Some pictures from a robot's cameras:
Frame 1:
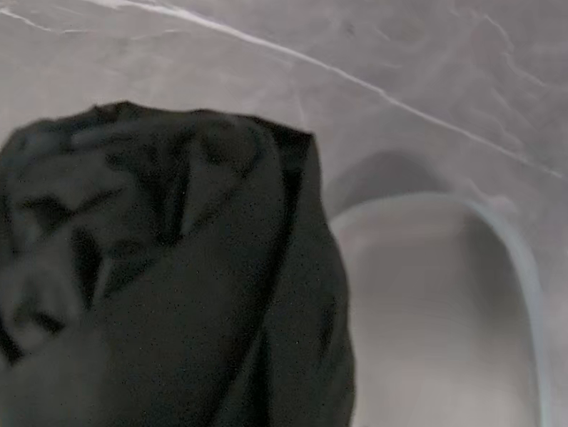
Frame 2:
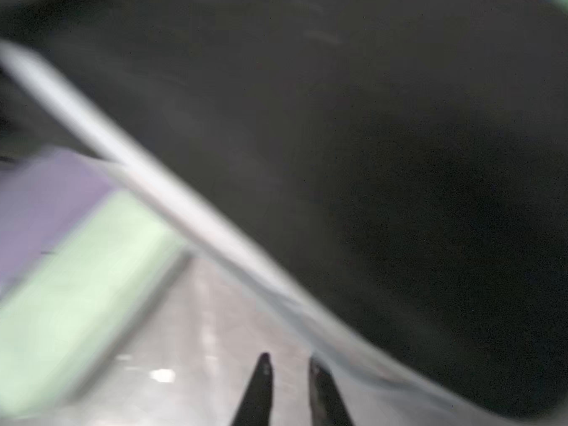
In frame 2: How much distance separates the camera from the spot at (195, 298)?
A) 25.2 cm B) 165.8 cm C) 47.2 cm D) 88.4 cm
A
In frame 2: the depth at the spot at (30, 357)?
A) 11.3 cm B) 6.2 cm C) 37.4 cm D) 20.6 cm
D
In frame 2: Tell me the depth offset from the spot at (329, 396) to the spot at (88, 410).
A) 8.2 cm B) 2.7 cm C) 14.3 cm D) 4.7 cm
C
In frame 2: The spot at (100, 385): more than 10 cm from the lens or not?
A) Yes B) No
A
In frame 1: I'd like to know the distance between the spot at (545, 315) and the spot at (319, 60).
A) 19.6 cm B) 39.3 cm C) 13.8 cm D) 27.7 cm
C
